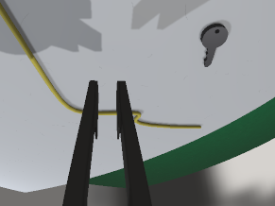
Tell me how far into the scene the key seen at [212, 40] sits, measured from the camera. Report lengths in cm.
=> I'd say 14.4 cm.
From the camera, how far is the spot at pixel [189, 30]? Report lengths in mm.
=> About 139 mm from the camera.
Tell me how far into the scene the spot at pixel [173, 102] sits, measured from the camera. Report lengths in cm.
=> Around 21.9 cm.
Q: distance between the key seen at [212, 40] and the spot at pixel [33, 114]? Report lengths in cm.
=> About 19.5 cm.
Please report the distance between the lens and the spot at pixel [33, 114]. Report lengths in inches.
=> About 8.4 in.
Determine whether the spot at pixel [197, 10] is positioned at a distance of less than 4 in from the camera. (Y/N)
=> N
